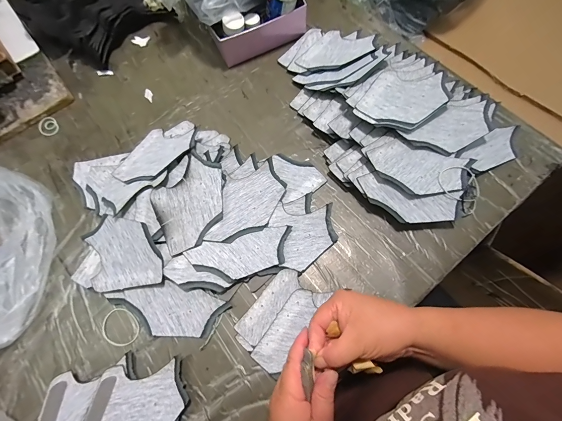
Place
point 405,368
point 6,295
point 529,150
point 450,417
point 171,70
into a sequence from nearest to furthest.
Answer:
1. point 450,417
2. point 405,368
3. point 6,295
4. point 529,150
5. point 171,70

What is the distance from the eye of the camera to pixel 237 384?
0.347 meters

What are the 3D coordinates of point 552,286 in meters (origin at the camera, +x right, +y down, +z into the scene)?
(0.466, 0.131, 0.489)

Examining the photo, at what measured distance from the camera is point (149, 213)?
0.419 m

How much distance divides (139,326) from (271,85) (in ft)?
1.443

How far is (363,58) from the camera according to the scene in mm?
479

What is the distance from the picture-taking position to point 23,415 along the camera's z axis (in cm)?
35.0

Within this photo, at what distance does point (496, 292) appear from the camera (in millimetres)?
600

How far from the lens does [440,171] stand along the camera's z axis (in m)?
0.406

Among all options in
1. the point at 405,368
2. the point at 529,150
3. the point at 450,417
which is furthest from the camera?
the point at 529,150

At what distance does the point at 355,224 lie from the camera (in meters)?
0.414

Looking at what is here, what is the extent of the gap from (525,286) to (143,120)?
758 millimetres

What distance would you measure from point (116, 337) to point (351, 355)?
1.003ft

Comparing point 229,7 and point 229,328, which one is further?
point 229,7

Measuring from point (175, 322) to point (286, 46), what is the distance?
509 mm

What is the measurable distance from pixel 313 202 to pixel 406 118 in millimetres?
183

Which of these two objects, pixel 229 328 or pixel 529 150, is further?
pixel 529 150

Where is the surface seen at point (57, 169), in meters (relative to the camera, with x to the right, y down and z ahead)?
(-0.376, -0.070, 0.479)

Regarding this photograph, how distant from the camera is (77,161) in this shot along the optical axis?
0.484 m

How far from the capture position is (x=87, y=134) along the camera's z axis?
501mm

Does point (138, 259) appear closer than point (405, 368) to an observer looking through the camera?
No

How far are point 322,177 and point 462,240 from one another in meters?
0.213

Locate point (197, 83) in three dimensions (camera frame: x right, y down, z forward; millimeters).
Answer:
(-154, -234, 525)
